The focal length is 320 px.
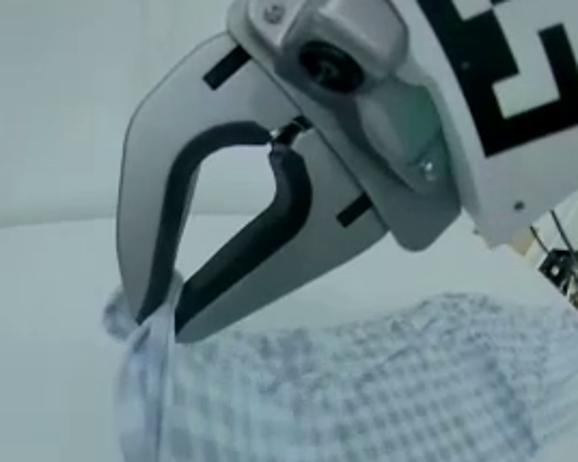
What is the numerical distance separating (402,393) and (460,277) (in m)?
0.334

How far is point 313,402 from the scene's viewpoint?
274mm

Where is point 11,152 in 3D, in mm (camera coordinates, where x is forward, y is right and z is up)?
(357, -358, 139)

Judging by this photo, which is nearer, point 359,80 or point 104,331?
point 359,80

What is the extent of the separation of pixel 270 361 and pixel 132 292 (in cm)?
21.1

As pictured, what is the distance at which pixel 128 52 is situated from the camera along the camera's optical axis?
0.404 meters

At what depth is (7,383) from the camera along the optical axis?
0.609 ft

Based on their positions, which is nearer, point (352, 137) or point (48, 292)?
point (352, 137)

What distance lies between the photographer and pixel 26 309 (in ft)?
0.860

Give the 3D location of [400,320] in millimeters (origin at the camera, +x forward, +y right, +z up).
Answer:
(409, 139, -101)

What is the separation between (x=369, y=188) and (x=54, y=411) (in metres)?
0.263

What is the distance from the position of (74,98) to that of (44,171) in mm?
113

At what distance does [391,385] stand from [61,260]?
41.0 cm

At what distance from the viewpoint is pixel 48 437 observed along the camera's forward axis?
0.163 m

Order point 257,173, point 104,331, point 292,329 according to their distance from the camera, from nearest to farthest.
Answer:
point 104,331 → point 292,329 → point 257,173

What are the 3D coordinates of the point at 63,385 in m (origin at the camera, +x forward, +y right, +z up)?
(0.206, -0.184, -0.123)

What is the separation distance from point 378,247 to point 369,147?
48.6cm

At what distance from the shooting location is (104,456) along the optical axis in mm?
170

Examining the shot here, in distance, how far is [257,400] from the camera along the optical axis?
25.8 centimetres

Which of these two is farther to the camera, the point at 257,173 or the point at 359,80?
the point at 257,173

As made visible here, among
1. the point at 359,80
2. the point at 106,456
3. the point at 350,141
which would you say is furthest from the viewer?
the point at 106,456

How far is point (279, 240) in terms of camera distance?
0.128 m

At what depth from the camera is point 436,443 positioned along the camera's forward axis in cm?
27.6
